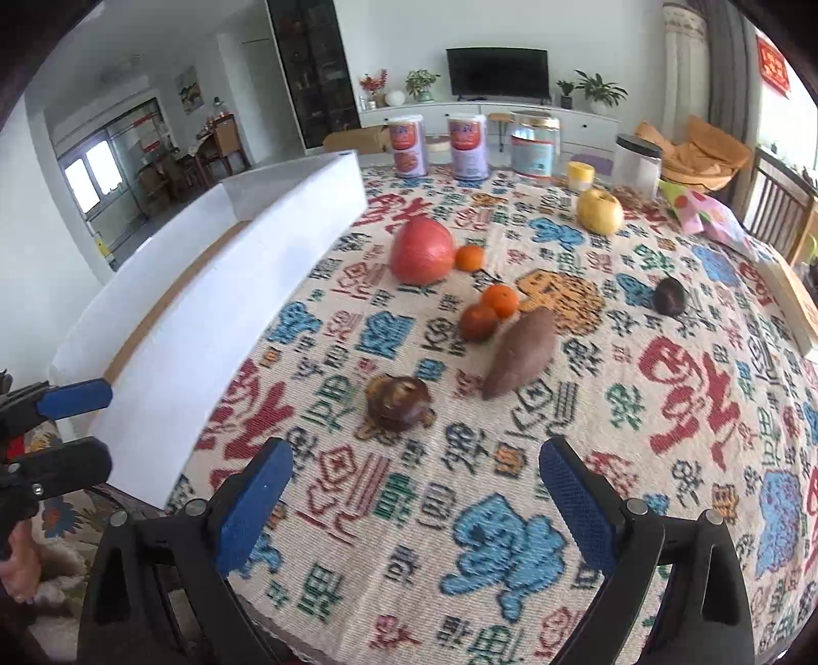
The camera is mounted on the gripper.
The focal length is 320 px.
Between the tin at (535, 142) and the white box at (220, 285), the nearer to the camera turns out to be the white box.
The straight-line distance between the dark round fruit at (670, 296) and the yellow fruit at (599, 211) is 14 centimetres.
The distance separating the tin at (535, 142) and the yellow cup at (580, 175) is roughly 9 centimetres.
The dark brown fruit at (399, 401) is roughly 4 centimetres across.
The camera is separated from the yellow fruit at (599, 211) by 31 centimetres.
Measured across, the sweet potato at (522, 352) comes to 4 centimetres.
